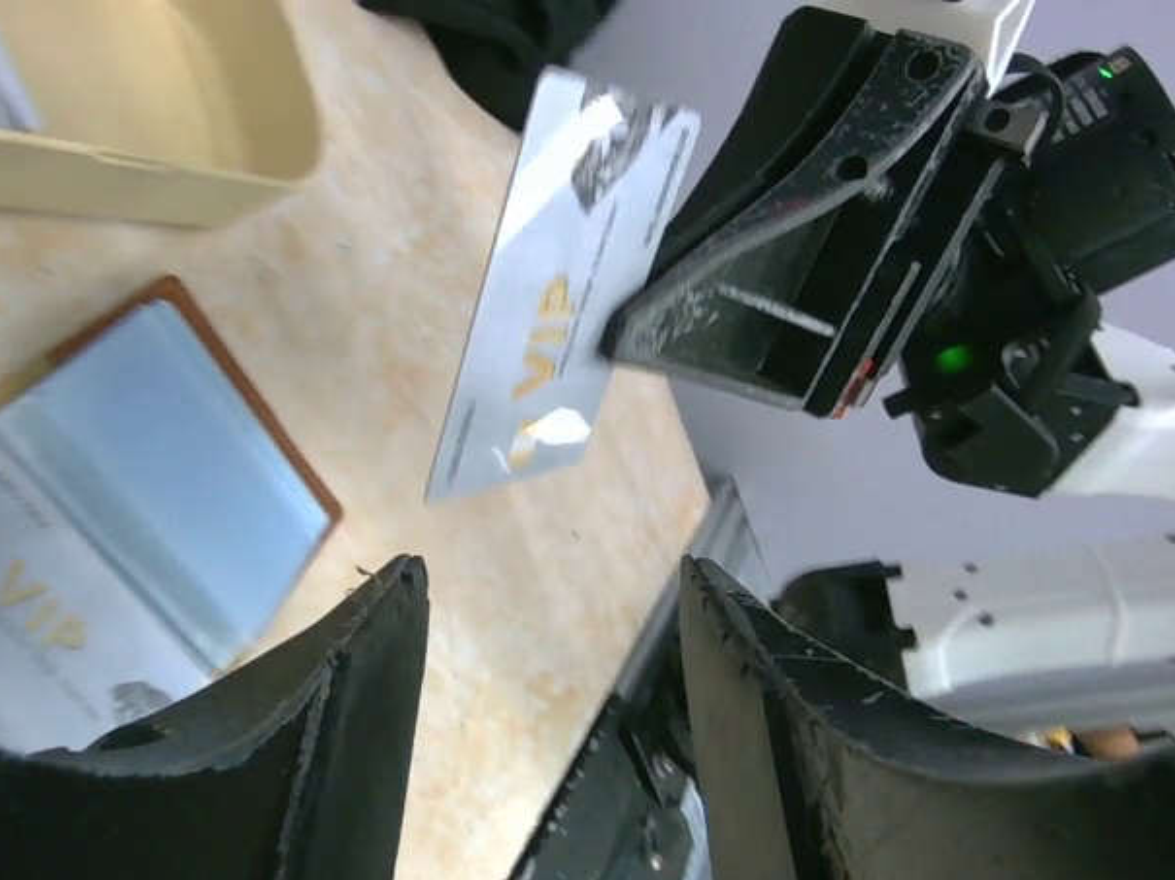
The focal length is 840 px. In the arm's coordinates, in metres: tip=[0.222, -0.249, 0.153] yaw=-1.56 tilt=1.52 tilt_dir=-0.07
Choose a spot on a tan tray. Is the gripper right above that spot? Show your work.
Tan tray: at (164, 78)
Going straight down, the gripper lands at: (84, 717)
Offset right in the image ≈ -0.050 m (measured in the arm's xy plane; from this camera angle, the point appears right of the landing spot)
Offset up in the image ≈ 0.218 m
Image right, in the arm's axes = (cos(yaw), sin(yaw)) = (cos(-1.56), sin(-1.56)) = (0.011, -1.000)
Image up, in the arm's axes = (-sin(yaw), cos(yaw)) = (1.000, 0.011)
Move = offset right * image right + offset up * image up = -0.050 * (0.011, -1.000) + 0.218 * (1.000, 0.011) = (0.217, 0.052) m
Goal = tip + move = (0.222, -0.249) + (0.217, 0.052) = (0.439, -0.197) m
Distance to move = sqrt(0.217^2 + 0.052^2) = 0.223 m
Lined up (within 0.02 m)? 0.223 >= 0.02, so no
